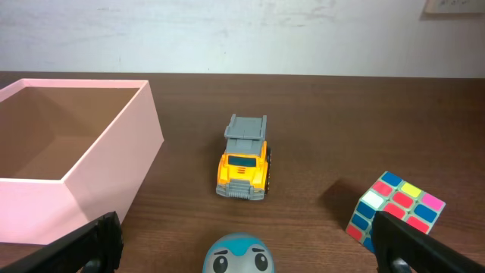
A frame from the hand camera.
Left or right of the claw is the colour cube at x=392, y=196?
Right.
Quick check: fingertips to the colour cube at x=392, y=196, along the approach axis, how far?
0.115 m.
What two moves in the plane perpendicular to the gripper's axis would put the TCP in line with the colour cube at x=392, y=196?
Right by 0.143 m / down by 0.077 m.
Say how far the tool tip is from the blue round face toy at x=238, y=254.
0.107 m.
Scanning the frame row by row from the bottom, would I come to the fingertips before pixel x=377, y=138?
Yes.
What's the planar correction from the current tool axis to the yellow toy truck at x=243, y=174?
Right by 0.003 m / down by 0.082 m.
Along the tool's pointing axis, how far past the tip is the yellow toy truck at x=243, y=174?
0.160 m.
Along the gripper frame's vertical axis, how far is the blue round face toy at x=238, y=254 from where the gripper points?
Down by 0.088 m.
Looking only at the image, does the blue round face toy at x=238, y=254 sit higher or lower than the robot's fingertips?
Lower.
